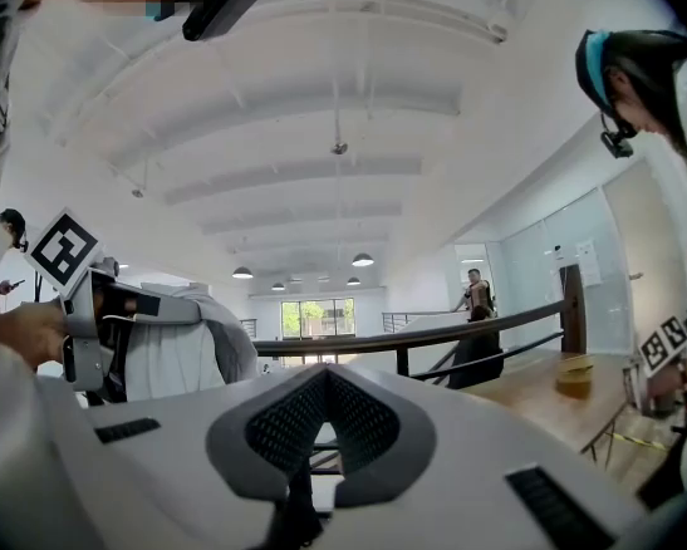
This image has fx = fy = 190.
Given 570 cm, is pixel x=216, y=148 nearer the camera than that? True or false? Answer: True
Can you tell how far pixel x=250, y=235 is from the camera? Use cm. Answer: 508.1 cm
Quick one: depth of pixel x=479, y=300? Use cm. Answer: 250.7 cm
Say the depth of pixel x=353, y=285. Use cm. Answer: 696.6 cm
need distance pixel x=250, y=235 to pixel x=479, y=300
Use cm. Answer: 558.9 cm
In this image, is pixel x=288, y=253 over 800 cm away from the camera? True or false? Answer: False
